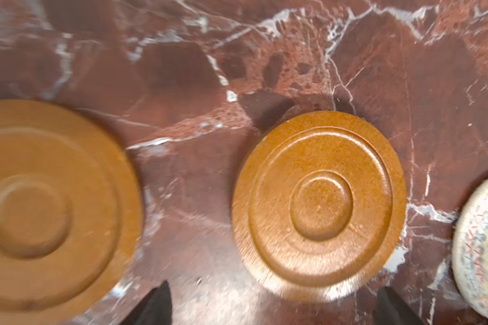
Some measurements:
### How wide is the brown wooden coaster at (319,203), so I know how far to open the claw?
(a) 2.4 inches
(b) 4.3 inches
(b) 4.3 inches

